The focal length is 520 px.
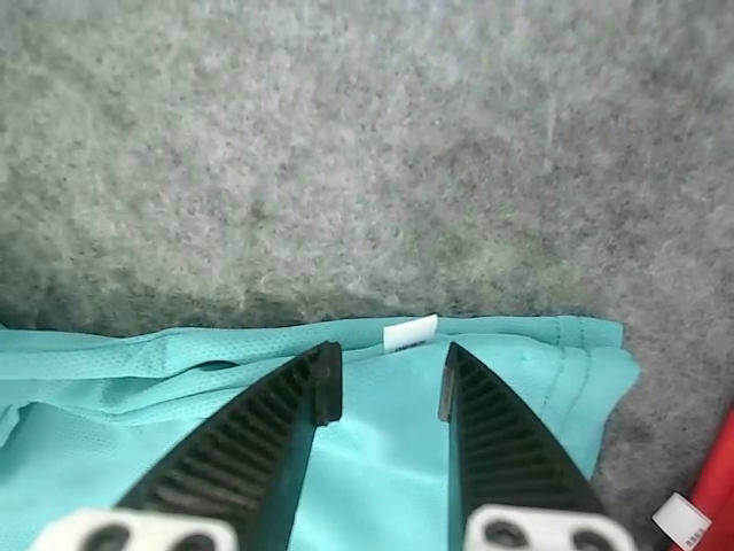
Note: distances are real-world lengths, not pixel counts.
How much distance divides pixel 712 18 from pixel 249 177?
11.8 cm

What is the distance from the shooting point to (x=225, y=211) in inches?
5.54

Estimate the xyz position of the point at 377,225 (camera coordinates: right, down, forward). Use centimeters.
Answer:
(0.0, -1.4, 14.3)

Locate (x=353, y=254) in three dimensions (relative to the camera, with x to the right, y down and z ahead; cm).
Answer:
(-0.7, -0.6, 14.6)

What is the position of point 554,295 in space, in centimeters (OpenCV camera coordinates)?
(5.2, 0.6, 15.2)

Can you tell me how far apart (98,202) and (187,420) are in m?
0.068

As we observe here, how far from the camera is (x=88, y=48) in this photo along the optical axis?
0.123m

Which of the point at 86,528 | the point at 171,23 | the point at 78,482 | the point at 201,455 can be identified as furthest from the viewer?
the point at 78,482

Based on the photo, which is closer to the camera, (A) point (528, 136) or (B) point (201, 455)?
(B) point (201, 455)

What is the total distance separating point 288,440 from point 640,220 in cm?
10.9

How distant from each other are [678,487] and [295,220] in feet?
0.544

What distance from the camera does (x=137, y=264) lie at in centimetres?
14.8

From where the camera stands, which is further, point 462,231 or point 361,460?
point 361,460

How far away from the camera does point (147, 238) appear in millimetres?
144

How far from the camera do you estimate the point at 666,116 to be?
13.0 cm

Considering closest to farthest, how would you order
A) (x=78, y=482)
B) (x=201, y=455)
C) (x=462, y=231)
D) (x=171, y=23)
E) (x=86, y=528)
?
(x=86, y=528) < (x=201, y=455) < (x=171, y=23) < (x=462, y=231) < (x=78, y=482)

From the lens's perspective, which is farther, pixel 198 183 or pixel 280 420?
pixel 198 183

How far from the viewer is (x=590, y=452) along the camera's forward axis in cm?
16.9

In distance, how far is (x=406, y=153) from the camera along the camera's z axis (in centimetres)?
13.4

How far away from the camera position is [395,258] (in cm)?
14.7

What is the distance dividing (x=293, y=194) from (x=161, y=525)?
8.8 centimetres

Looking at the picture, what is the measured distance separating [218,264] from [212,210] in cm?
1.6

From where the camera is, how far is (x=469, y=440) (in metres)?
0.097
